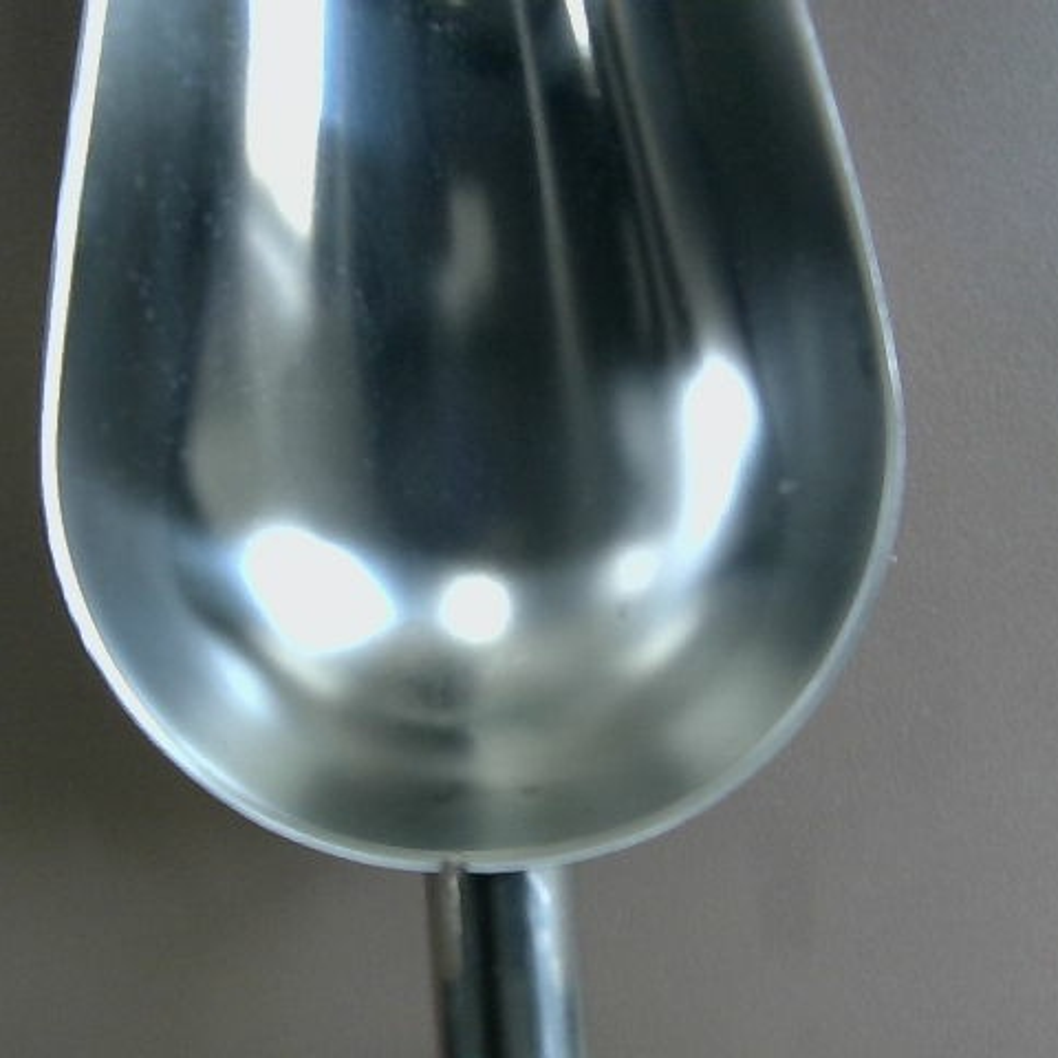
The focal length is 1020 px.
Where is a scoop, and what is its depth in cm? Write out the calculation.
Pixel: (472, 408)
Edges: (49, 527), (891, 527)
Size in pixels = 891 - 49 = 842 px
Physical size ≈ 10.4 cm
Distance = focal length × physical size / size in pixels = 1020 × 10.4 / 842 = 12.6 cm
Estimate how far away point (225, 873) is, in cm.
17.1
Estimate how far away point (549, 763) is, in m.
0.131
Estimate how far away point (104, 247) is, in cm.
12.8
